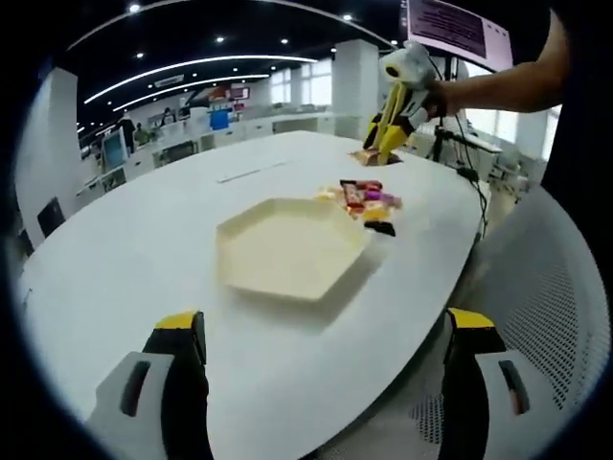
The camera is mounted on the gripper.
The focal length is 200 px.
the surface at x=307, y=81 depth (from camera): 4.8 m
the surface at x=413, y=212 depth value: 0.4 m
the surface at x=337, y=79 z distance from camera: 3.8 m
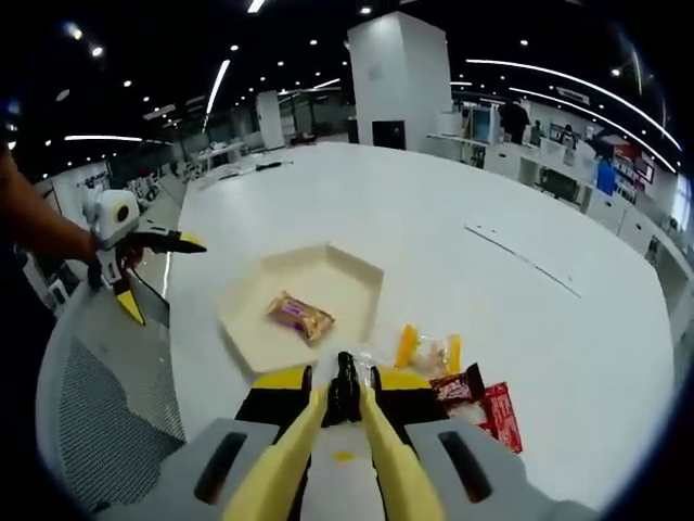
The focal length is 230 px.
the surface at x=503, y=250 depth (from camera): 0.4 m
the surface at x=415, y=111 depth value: 2.3 m
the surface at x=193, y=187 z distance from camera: 1.1 m
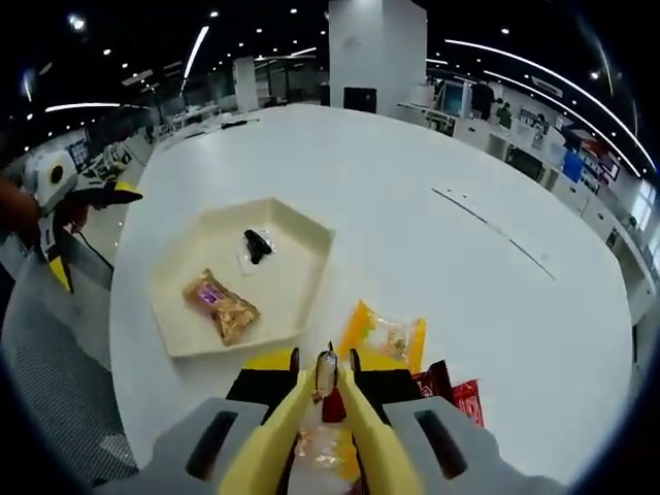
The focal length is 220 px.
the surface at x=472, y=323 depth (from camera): 0.2 m
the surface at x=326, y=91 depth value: 2.8 m
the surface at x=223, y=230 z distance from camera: 0.3 m
